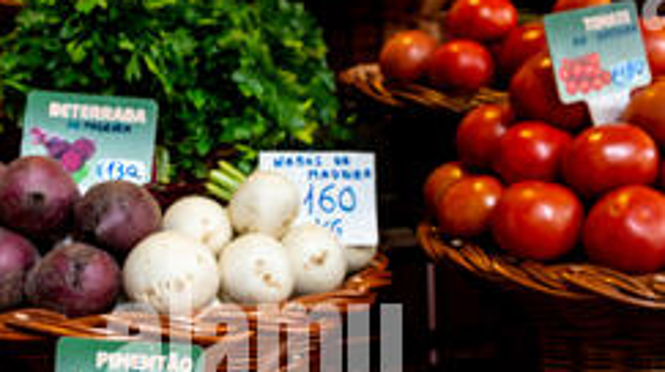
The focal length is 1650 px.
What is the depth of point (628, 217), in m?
1.13
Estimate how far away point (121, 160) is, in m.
1.23
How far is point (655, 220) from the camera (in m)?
1.12
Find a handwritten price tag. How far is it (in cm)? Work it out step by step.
Location: (91, 135)
Edges: (25, 121), (154, 146)
Apparent size = √((154 - 25)² + (146 - 121)²) = 131 px
Physical size ≈ 9.7 cm
Depth = focal length × physical size / apparent size = 1650 × 9.7 / 131 = 122.2 cm
